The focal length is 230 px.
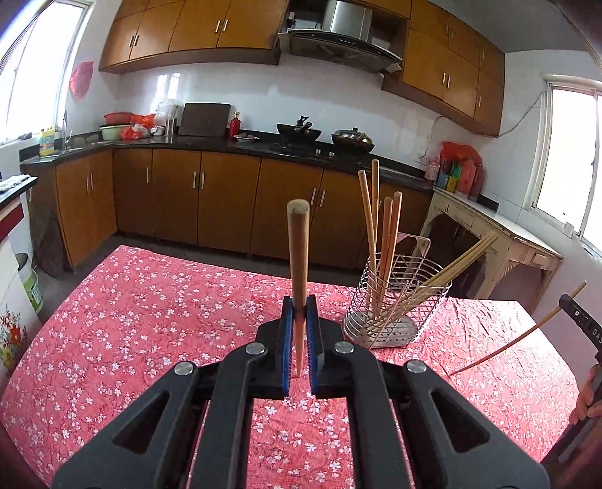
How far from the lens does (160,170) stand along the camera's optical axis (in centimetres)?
127.3

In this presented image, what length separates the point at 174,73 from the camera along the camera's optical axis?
1.419 m

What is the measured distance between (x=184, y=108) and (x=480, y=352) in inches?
88.82

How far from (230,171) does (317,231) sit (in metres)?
0.679

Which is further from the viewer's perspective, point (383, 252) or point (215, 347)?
point (215, 347)

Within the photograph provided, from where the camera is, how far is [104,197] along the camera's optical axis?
120.4cm

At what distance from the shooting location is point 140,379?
196 millimetres

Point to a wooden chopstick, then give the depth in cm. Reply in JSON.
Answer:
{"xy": [298, 241], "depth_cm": 8.8}

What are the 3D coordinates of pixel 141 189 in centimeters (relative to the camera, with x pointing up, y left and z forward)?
(38.4, 111.4, 132.3)

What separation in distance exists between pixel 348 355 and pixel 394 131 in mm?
2117

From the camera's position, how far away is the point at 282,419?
0.679ft

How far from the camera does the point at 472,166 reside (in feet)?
4.880

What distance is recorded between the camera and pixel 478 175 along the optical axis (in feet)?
5.071

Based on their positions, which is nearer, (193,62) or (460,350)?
(460,350)

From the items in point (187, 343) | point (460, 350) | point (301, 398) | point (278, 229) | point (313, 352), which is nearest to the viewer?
point (313, 352)

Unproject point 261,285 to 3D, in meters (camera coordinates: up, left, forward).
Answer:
(-0.075, 0.071, 0.421)

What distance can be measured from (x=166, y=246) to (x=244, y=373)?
5.751 ft

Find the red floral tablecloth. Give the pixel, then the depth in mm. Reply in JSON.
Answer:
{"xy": [151, 320], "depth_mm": 283}

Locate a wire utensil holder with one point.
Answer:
[399, 301]

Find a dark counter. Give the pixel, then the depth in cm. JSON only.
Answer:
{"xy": [226, 147], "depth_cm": 126.6}

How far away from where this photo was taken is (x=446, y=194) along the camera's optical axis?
123.1 centimetres
